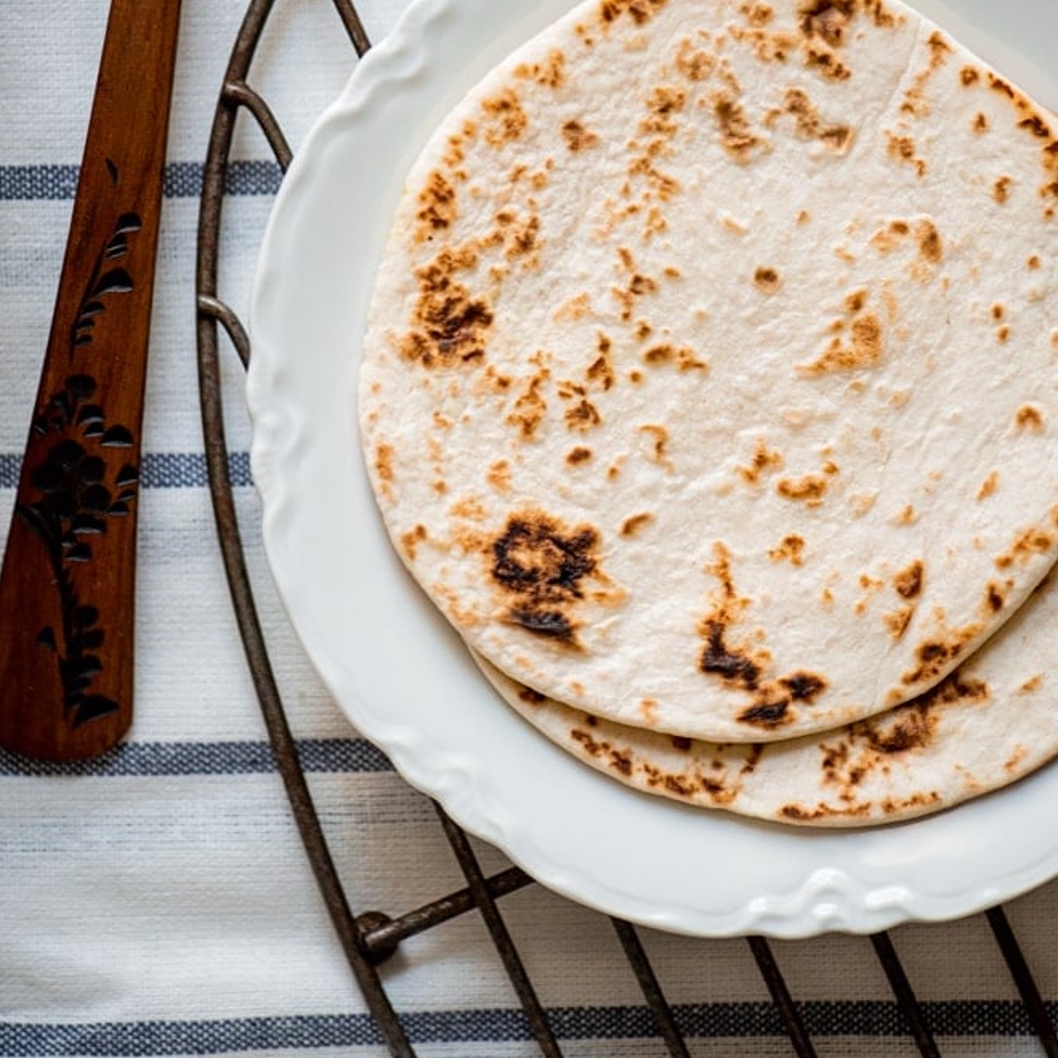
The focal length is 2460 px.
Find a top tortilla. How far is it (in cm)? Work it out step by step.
Location: (738, 353)
Edges: (579, 706), (898, 2)
Span in pixels = √((898 − 579)² + (706 − 2)²) = 773 px
Actual span ≈ 17.0 cm
Distance from the camera = focal length × actual span ÷ span in pixels = 2460 × 17.0 ÷ 773 = 54.1 cm
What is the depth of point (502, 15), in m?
0.549
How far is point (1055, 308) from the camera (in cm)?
54.0
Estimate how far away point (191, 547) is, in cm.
58.7
